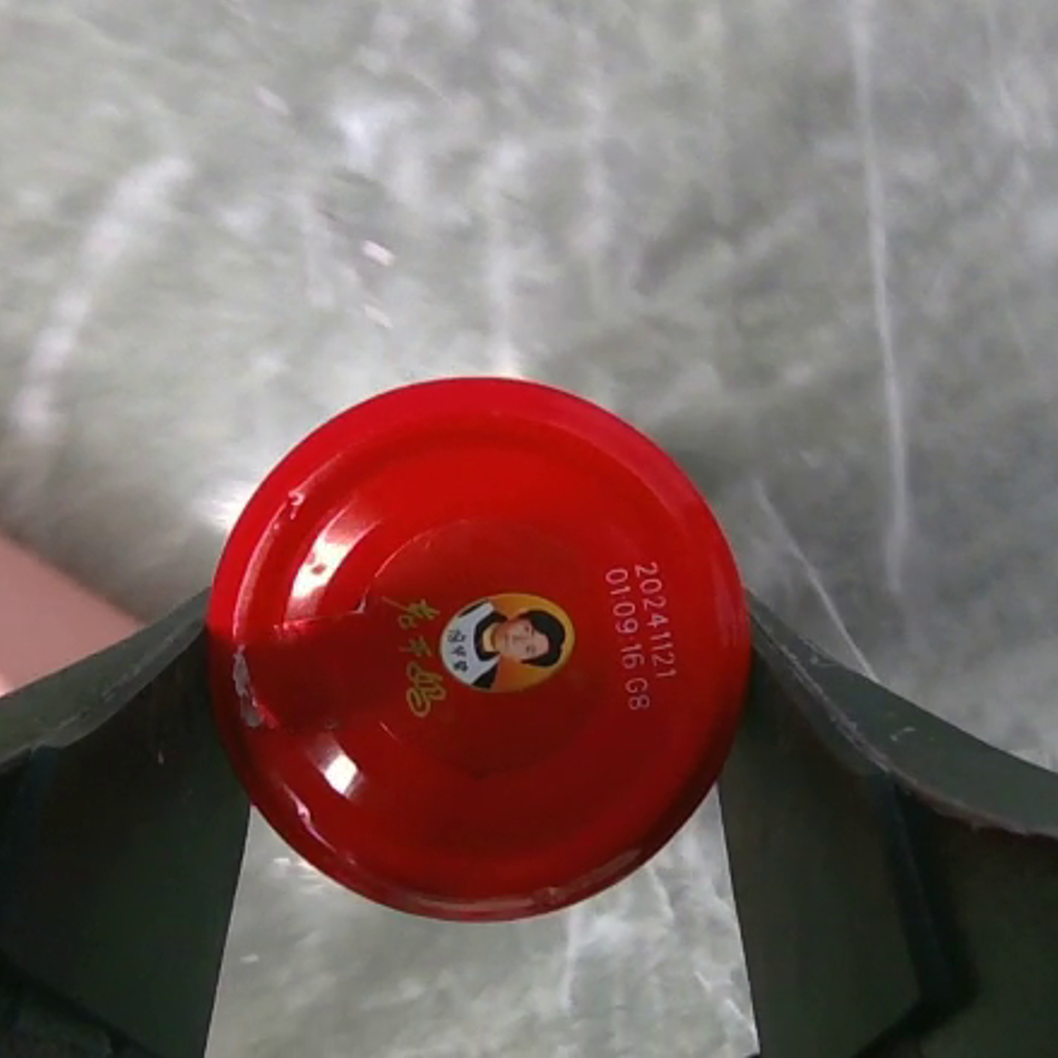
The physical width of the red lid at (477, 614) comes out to 6.4 centimeters.
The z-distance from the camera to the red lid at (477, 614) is 10.7 centimeters.
